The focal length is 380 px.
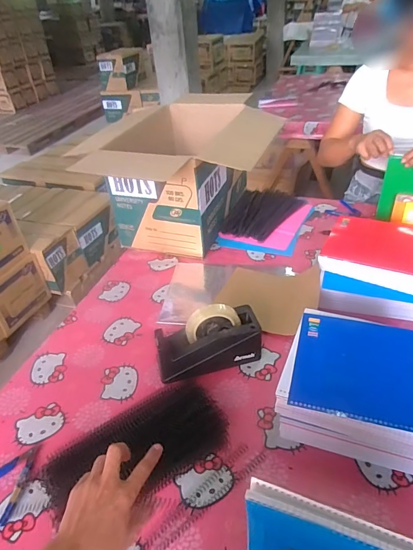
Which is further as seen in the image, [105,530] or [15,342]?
[15,342]

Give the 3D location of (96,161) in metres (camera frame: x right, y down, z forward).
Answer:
(-0.275, -0.284, 0.950)

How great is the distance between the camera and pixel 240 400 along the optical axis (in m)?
0.70

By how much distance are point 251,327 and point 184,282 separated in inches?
13.72

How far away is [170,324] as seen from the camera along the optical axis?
884 mm

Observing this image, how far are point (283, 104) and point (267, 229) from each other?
62.08 inches

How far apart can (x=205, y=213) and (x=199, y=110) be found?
0.48m

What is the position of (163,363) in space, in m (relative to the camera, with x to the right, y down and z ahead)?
(-0.080, 0.166, 0.713)

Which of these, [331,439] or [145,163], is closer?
[331,439]

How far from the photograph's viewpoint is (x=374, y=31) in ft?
3.50

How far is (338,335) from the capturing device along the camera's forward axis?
2.182 feet

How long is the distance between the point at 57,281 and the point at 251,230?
61.97 inches

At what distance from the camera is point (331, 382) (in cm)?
59.1

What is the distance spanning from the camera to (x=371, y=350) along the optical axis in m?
0.64

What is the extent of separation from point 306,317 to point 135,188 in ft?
1.89

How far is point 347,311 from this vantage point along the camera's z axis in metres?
0.85

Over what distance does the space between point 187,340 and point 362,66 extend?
0.98 metres

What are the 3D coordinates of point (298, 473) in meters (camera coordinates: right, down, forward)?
(0.143, 0.308, 0.588)

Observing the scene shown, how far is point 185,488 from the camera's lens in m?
0.58

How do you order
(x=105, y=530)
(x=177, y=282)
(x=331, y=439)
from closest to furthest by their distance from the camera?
(x=105, y=530)
(x=331, y=439)
(x=177, y=282)

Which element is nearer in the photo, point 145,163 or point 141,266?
point 145,163

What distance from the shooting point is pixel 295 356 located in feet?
2.08

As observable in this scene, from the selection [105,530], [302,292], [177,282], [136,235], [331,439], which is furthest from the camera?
[136,235]
